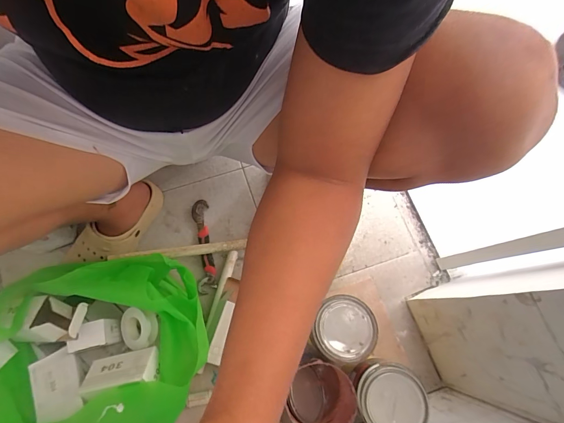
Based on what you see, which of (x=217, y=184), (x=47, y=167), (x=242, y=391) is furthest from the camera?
(x=217, y=184)

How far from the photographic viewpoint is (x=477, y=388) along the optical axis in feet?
1.80

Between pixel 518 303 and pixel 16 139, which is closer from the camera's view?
pixel 16 139

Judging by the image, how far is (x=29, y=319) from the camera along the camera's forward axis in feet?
1.46

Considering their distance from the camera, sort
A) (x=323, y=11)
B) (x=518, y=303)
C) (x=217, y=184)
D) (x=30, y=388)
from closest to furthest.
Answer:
(x=323, y=11) → (x=518, y=303) → (x=30, y=388) → (x=217, y=184)

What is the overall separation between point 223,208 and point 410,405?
48.7 cm

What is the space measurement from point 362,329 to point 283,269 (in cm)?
33.6

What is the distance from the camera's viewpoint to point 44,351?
0.51 meters

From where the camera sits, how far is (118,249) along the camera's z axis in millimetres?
595

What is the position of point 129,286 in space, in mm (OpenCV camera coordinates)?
(-230, 112, 464)

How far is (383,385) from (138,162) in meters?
0.49

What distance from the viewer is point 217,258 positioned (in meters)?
0.68

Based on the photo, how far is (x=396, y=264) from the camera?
2.331ft

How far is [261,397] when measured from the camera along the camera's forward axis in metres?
0.21

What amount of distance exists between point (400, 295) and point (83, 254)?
64.3cm

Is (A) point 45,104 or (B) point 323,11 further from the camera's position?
(A) point 45,104

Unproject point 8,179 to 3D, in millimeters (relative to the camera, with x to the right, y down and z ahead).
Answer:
(-269, -31, 293)

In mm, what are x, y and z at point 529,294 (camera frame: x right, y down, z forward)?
(282, 96, 400)

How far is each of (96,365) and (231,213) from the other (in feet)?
1.24

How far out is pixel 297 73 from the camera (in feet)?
0.89

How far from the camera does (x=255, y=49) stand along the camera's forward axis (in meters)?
0.39

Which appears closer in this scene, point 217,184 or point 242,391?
point 242,391

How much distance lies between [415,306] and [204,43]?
0.61 metres
